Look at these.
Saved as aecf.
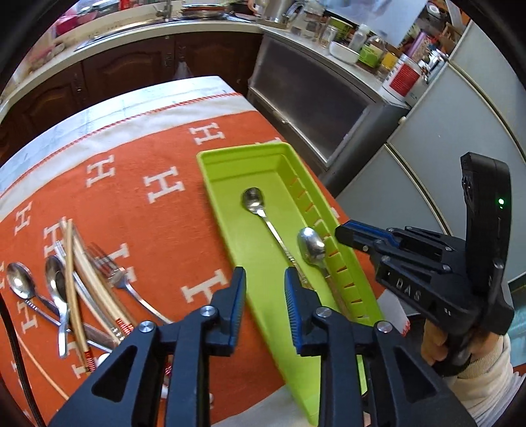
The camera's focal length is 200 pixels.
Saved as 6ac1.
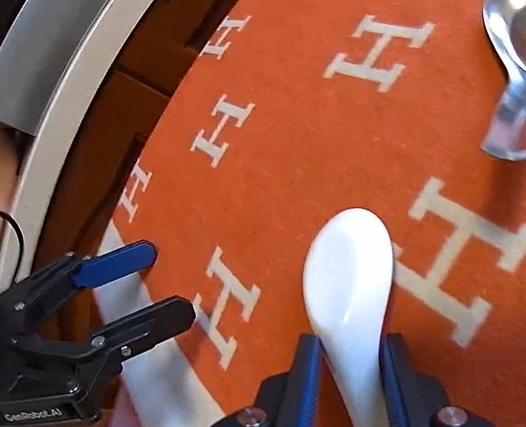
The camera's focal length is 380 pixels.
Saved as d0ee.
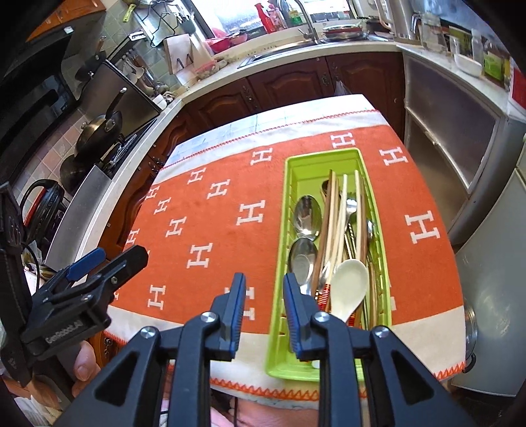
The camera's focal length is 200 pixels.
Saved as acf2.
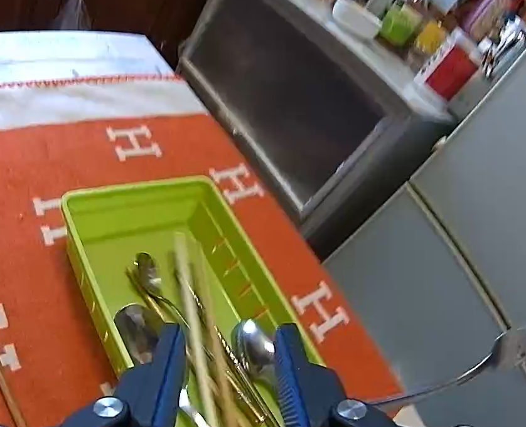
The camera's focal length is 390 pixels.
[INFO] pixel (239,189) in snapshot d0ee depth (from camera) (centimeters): 37.9
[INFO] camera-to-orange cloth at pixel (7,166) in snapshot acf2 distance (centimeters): 25.9
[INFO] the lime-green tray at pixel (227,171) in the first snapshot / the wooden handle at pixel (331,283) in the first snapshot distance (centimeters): 18.2
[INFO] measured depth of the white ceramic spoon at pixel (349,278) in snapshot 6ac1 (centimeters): 12.2
